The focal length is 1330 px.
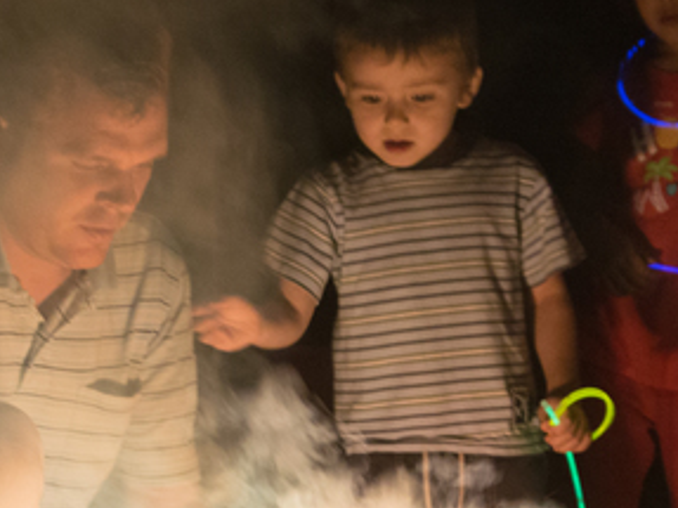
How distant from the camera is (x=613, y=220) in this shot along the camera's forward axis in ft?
9.79

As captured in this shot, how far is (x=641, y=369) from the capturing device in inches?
117

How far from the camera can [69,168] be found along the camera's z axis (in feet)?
7.62

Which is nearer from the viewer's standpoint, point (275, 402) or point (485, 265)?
point (485, 265)

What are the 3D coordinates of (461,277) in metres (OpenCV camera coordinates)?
(0.24, 0.05, 2.71)

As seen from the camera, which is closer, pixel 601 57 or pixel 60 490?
pixel 60 490

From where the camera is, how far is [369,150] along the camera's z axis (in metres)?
2.86

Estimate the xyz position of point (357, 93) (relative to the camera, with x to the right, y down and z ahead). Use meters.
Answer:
(0.03, -0.32, 2.67)

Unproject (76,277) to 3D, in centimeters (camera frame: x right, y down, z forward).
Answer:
(-48, 4, 242)

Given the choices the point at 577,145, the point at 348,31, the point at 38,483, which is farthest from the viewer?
the point at 577,145

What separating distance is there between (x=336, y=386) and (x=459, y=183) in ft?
1.58

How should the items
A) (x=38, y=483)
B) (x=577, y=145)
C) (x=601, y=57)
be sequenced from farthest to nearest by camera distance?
1. (x=601, y=57)
2. (x=577, y=145)
3. (x=38, y=483)

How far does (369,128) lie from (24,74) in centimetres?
70

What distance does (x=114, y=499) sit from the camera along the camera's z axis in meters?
2.62

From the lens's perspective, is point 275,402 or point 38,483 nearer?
point 38,483

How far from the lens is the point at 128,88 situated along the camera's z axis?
235 cm

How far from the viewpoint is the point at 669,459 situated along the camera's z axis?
2.99m

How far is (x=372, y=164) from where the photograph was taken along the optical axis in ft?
9.17

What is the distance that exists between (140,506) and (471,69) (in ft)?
3.58

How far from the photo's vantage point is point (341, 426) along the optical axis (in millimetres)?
2737

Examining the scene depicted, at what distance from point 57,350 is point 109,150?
0.38 metres

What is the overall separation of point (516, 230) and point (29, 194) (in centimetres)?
99

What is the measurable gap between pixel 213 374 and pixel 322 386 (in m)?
0.35
